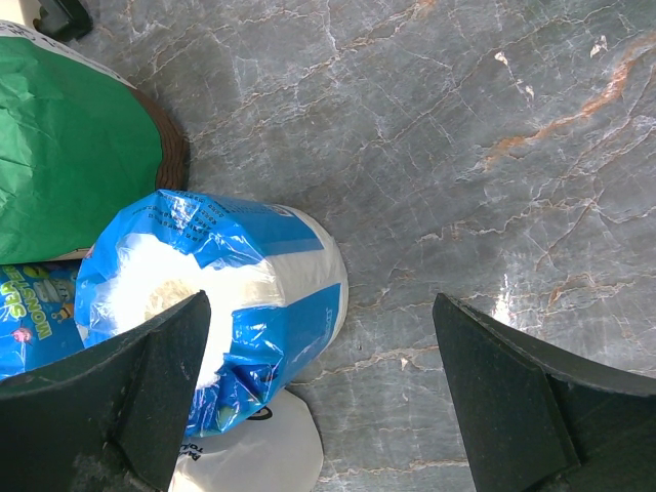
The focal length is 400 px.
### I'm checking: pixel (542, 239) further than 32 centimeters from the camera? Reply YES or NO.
NO

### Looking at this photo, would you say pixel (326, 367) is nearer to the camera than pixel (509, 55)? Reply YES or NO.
NO

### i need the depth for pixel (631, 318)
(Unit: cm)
21.2 centimeters or so.

